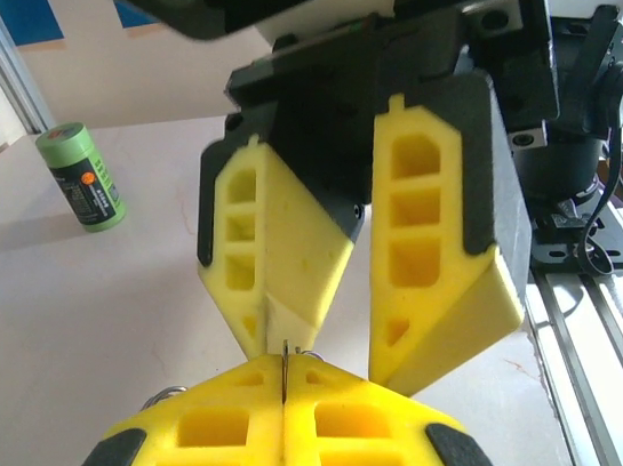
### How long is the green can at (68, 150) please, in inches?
Maybe 4.5 inches.

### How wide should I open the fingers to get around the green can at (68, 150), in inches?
I'd estimate 1.9 inches.

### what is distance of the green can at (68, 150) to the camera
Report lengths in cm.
Around 42.5 centimetres.

